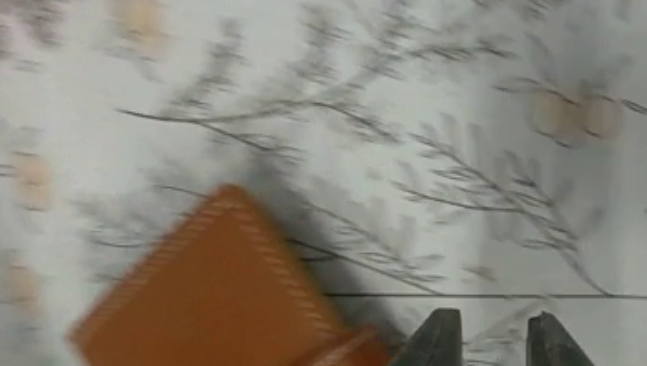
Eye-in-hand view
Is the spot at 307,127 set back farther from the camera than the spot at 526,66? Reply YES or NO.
YES
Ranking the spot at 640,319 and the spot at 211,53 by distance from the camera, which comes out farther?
The spot at 211,53 is the farther one.
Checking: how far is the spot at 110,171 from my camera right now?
Looks like 22.2 centimetres.
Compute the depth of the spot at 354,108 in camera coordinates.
Looks like 17.8 centimetres.
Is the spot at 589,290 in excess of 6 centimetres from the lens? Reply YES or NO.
YES
